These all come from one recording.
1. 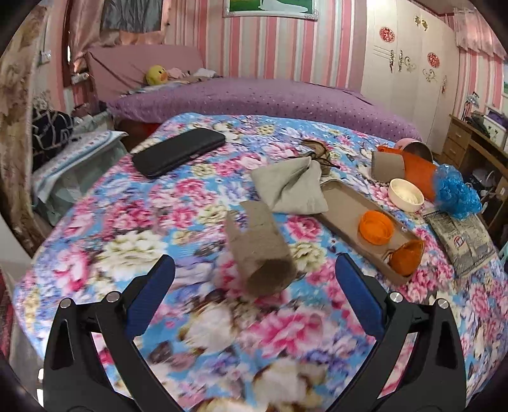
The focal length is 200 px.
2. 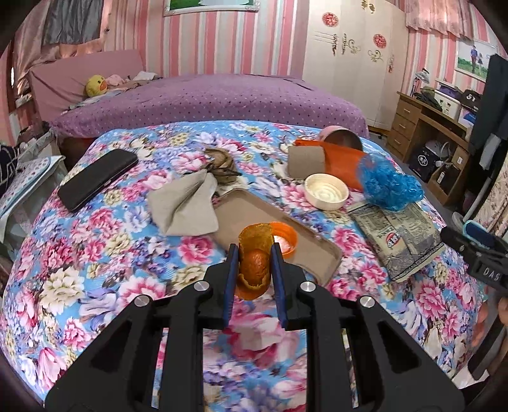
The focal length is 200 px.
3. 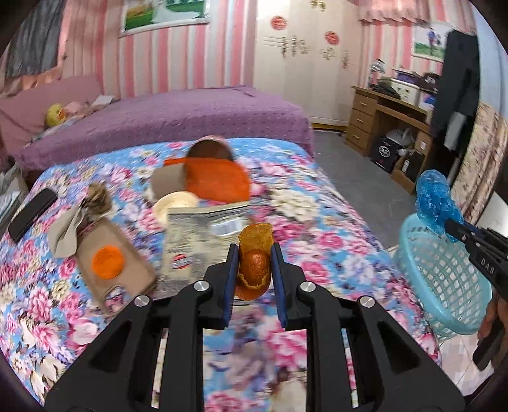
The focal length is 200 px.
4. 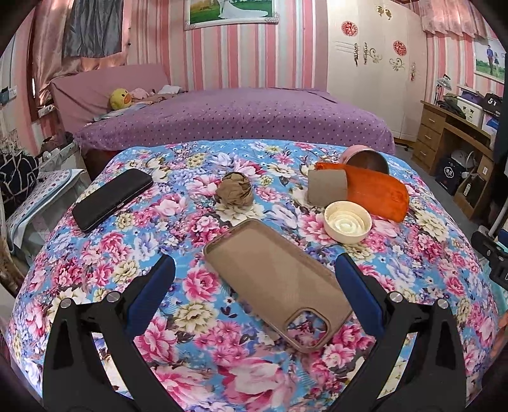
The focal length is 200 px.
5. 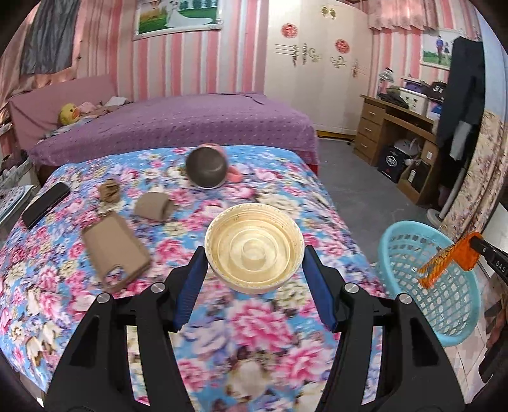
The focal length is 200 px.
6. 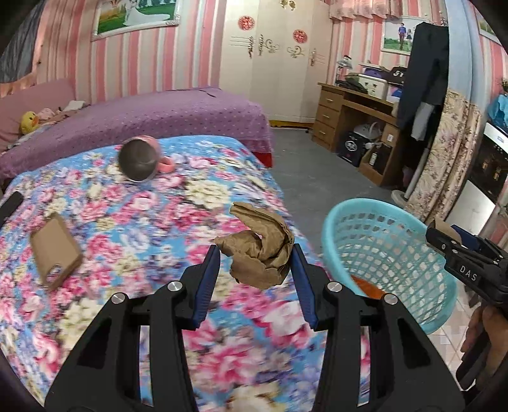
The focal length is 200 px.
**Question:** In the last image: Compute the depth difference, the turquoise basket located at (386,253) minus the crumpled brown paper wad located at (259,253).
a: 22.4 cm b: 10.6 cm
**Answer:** a

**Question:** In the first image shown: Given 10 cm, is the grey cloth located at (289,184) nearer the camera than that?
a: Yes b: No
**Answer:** b

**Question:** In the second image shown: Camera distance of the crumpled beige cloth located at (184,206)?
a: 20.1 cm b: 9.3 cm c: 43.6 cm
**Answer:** a

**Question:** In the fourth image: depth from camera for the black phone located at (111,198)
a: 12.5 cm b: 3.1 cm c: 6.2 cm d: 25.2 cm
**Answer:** d

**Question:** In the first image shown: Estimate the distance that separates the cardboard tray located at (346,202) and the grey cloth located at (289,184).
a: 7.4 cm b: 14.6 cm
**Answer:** a

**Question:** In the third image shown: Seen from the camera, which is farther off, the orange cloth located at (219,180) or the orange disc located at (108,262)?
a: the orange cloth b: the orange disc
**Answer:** a

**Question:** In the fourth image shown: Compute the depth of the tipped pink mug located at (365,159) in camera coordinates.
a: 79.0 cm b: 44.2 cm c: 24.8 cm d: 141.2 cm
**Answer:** c

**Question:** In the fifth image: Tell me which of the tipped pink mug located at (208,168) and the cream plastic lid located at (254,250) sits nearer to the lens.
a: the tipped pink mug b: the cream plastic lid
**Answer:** b

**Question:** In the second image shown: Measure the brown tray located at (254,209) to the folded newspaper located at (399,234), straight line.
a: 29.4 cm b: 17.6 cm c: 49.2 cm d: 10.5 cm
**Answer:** b

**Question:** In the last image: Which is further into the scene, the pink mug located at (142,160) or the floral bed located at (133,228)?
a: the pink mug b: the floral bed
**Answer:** a

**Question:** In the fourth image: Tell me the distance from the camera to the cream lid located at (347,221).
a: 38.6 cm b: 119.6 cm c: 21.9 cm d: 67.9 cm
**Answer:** c

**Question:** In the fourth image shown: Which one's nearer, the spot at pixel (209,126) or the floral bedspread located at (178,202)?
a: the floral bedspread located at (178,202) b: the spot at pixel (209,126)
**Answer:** a

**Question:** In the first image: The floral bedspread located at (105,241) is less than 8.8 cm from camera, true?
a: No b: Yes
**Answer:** a

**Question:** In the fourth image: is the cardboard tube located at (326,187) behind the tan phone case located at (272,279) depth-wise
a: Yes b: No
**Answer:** a

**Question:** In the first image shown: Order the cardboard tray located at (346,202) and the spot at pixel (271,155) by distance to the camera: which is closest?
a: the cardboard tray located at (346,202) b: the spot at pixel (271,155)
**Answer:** a

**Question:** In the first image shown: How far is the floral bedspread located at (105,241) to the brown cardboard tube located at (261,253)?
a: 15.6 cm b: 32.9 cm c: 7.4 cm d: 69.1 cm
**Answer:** a

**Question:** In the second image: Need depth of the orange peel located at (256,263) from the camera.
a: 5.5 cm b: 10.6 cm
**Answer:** b

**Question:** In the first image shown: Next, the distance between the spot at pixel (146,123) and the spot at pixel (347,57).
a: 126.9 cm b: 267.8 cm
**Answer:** b

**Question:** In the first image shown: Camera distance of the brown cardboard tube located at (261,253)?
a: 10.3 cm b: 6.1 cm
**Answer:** a

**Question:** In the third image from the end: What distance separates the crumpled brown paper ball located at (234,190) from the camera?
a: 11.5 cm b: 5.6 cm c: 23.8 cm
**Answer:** c

